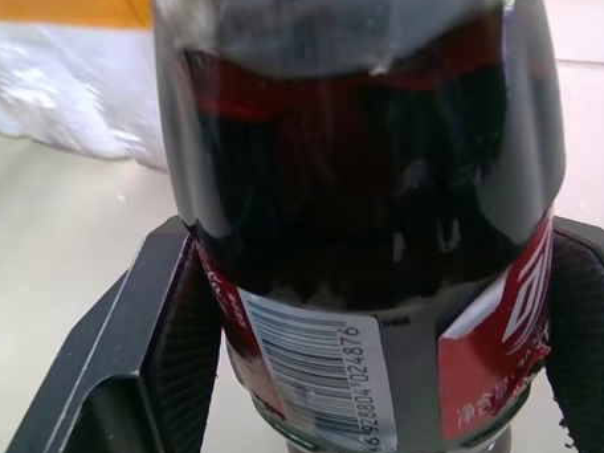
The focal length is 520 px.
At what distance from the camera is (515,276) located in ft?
0.20

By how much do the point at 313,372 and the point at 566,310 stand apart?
1.55 inches

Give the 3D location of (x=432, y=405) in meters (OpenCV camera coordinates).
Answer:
(0.017, 0.023, 0.067)

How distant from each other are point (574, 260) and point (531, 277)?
0.02 metres

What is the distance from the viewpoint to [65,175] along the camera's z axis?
0.27m

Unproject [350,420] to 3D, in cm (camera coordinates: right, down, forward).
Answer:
(0.6, 2.5, 7.0)

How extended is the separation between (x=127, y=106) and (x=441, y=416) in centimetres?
18.4

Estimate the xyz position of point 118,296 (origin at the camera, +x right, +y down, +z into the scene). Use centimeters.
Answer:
(-2.3, 0.9, 6.7)

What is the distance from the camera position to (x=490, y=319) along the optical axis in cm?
6.2

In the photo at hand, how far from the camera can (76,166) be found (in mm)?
275

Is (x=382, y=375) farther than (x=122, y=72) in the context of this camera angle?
No

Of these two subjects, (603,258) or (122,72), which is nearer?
(603,258)

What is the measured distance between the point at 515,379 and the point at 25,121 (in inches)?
10.52

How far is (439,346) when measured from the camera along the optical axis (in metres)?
0.06

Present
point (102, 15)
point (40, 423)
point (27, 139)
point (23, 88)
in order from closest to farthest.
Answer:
point (40, 423)
point (102, 15)
point (23, 88)
point (27, 139)

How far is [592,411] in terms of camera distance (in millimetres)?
72

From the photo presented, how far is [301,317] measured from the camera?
6.1 centimetres

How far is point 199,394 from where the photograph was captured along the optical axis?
73 millimetres

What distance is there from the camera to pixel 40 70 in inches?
8.58

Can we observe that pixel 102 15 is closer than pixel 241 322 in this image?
No

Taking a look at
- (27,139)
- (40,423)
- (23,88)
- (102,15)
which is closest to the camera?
(40,423)

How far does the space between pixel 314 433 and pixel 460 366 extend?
2.4cm
